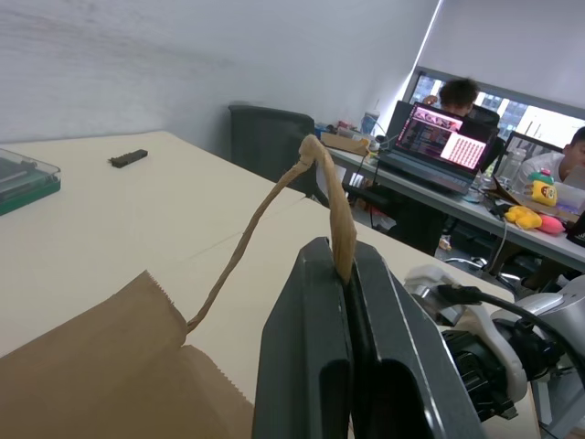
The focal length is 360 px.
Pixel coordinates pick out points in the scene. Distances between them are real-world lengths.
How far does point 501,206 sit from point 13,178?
4.197 ft

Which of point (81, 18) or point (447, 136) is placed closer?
point (81, 18)

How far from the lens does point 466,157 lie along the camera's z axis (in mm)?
1271

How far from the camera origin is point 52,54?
0.66 m

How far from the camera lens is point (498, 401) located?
258mm

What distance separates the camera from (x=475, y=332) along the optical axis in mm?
274

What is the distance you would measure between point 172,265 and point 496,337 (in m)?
0.34

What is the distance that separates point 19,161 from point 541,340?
0.66 m

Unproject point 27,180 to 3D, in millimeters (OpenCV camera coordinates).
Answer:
(-355, -55, 473)

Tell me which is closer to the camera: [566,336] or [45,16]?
[566,336]

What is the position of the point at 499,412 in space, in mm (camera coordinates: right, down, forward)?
(152, 142, 264)

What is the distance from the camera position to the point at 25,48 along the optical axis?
0.61 metres

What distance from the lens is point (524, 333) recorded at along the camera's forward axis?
0.896 ft

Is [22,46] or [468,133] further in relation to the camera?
[468,133]

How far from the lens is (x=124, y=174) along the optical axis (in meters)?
0.64

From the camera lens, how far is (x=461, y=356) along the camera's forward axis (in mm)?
264

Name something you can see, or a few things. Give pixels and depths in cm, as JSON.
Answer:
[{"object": "laptop screen", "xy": [439, 136], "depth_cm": 130.0}]

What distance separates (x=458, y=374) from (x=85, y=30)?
33.53 inches
